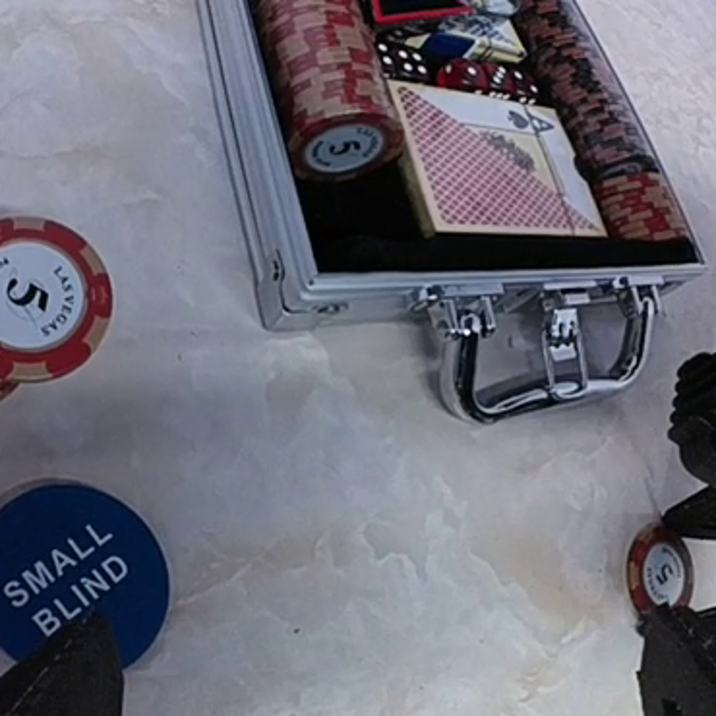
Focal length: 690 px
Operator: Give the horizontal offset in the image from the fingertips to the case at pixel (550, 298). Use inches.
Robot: Right by 2.4 in.
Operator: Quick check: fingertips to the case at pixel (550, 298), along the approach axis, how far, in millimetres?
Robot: Around 149 mm.
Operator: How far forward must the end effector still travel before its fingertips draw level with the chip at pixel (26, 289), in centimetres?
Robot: Around 6.4 cm.
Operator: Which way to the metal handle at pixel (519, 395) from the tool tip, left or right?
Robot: Right.
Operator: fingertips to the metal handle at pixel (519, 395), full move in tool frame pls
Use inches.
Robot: Right by 2.0 in; down by 1.5 in; forward by 5.1 in.
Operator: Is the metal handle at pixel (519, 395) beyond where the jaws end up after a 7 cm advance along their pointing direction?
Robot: Yes.
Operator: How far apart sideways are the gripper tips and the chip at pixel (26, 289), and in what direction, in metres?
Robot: Left by 0.077 m.
